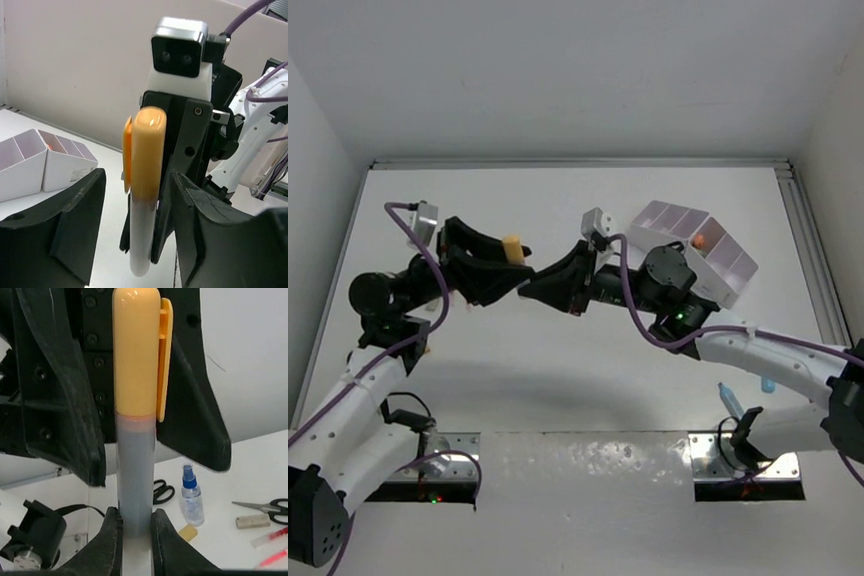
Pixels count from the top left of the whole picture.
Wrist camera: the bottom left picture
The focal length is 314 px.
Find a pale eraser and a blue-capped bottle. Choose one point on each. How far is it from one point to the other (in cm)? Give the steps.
Pale eraser: pixel (252, 522), depth ≈ 52.7 cm
Blue-capped bottle: pixel (191, 498), depth ≈ 51.8 cm
Gap in the image plane ≈ 11.3 cm
Depth gap = 52.7 − 51.8 = 0.9 cm
Distance = √(gap in the image plane² + depth gap²) = √(11.3² + 0.9²) = 11.3 cm
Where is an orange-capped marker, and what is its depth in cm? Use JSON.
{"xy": [137, 371], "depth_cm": 9.6}
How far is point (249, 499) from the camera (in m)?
0.578
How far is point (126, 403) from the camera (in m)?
0.103
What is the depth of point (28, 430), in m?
0.155
